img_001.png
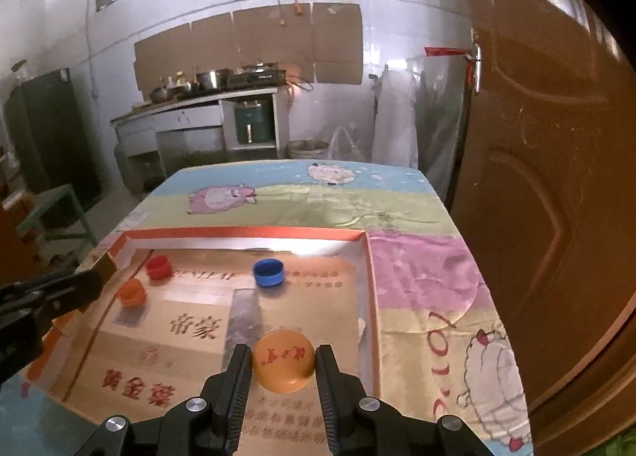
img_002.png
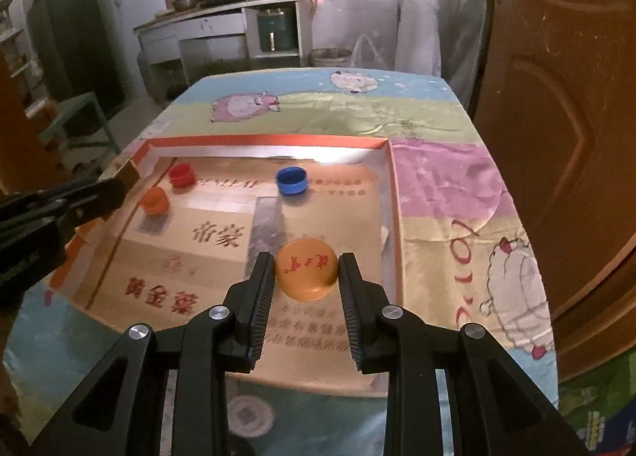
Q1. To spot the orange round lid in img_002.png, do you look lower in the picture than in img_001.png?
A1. no

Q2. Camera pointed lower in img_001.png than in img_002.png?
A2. no

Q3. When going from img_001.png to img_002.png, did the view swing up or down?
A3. down

